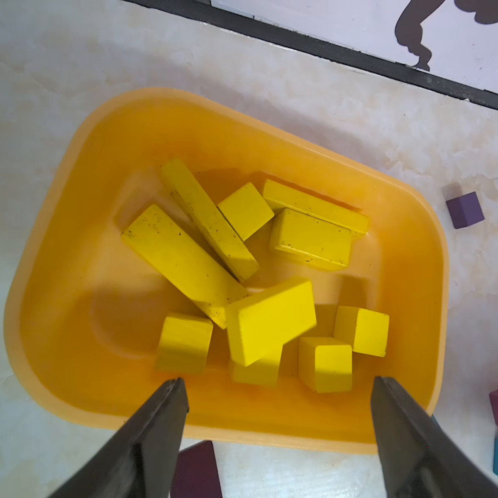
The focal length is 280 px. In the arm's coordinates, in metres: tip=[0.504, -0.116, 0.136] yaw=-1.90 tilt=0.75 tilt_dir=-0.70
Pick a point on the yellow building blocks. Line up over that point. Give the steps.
Yellow building blocks: at (269, 323)
Going straight down, the gripper lands at: (241, 361)
Offset right in the picture ≈ 0.017 m
Offset up in the picture ≈ 0.018 m
Picture right, in the arm's axes = (cos(yaw), sin(yaw)) = (cos(-1.90), sin(-1.90)) = (-0.323, -0.946)
Picture up, in the arm's axes = (-sin(yaw), cos(yaw)) = (0.946, -0.323)
Move = offset right × picture right + offset up × picture up = 0.017 × (-0.323, -0.946) + 0.018 × (0.946, -0.323) = (0.012, -0.022) m
New position = tip + move = (0.504, -0.116) + (0.012, -0.022) = (0.516, -0.138) m
Distance to move = √(0.012² + (-0.022)²) = 0.025 m
Lined up to begin with (within 0.02 m)? 0.025 ≥ 0.02, so no
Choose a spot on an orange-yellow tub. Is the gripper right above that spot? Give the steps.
Orange-yellow tub: at (56, 267)
Going straight down, the gripper lands at: (241, 361)
Offset right in the picture ≈ -0.093 m
Offset up in the picture ≈ 0.046 m
Picture right, in the arm's axes = (cos(yaw), sin(yaw)) = (cos(-1.90), sin(-1.90)) = (-0.323, -0.946)
Picture up, in the arm's axes = (-sin(yaw), cos(yaw)) = (0.946, -0.323)
Move = offset right × picture right + offset up × picture up = -0.093 × (-0.323, -0.946) + 0.046 × (0.946, -0.323) = (0.074, 0.073) m
New position = tip + move = (0.504, -0.116) + (0.074, 0.073) = (0.578, -0.043) m
Distance to move = √(0.074² + 0.073²) = 0.104 m
Lined up (within 0.02 m)? 0.104 ≥ 0.02, so no
